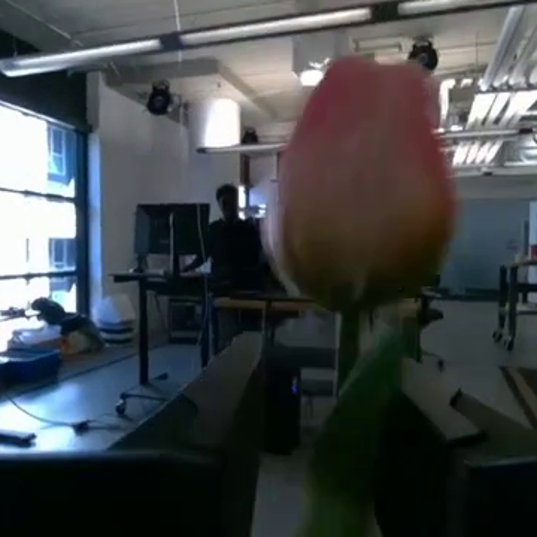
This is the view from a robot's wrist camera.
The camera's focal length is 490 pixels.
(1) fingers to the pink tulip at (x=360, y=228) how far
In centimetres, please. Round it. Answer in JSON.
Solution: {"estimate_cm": 4}
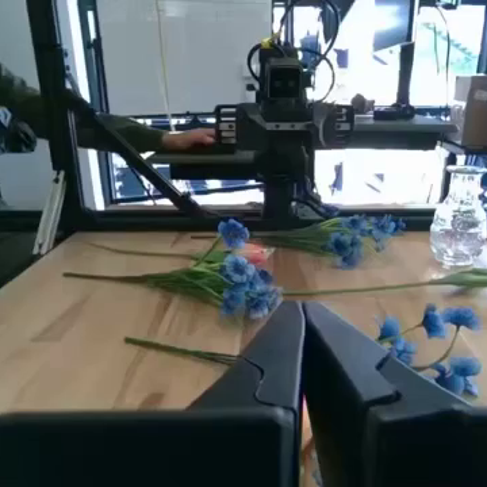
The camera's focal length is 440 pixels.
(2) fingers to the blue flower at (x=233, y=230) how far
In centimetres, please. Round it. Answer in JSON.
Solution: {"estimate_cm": 36}
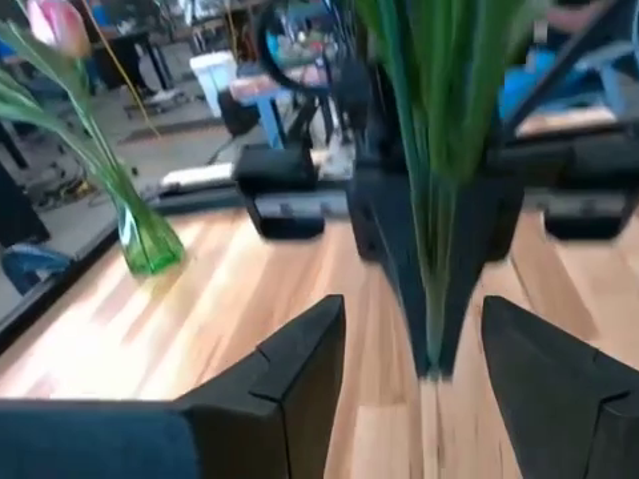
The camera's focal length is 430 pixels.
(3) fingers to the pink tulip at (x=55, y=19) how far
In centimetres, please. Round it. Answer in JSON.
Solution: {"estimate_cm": 40}
